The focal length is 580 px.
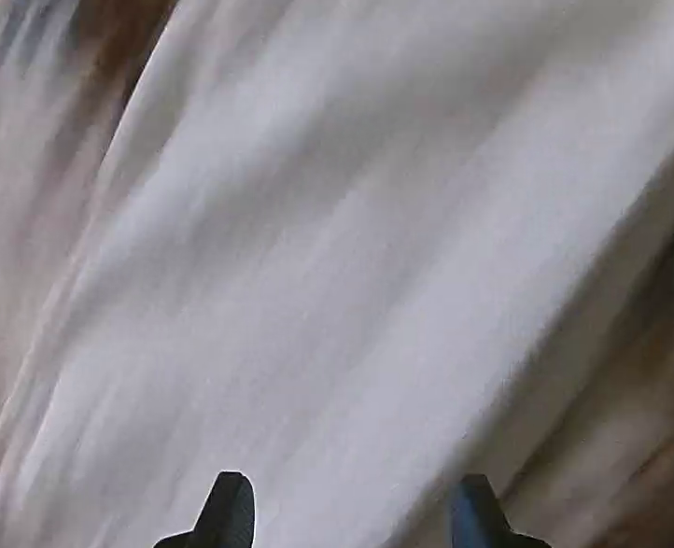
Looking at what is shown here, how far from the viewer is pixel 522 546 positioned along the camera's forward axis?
0.272 feet

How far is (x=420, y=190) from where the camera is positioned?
16.5 cm

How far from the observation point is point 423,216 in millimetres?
165

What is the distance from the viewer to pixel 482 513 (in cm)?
9.3

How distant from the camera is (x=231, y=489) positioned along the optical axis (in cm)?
10.6

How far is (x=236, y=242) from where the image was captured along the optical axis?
0.198m
